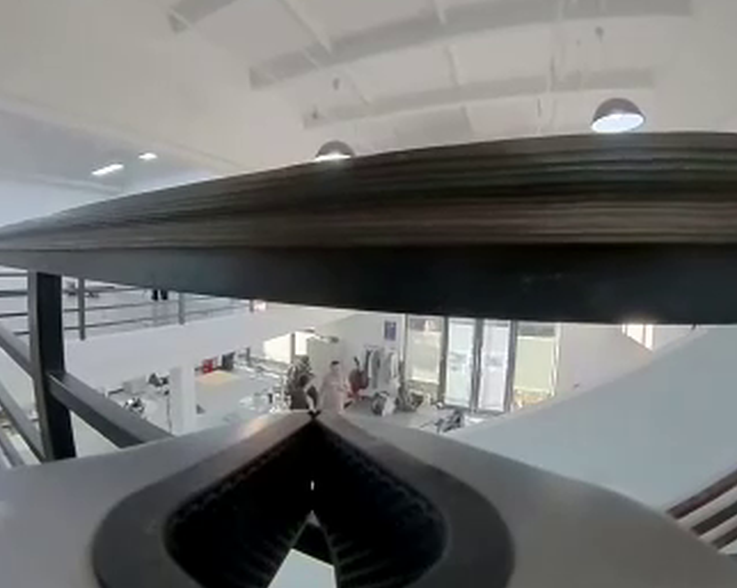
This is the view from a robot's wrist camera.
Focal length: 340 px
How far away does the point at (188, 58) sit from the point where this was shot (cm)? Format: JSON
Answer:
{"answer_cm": 253}
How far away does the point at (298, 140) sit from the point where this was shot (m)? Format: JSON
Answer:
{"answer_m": 4.28}
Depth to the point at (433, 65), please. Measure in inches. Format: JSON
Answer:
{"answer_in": 121}
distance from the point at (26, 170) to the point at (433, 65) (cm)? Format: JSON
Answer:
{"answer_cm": 609}
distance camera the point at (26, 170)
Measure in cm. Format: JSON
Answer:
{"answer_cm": 369}
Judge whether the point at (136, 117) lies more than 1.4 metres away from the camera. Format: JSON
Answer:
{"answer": true}
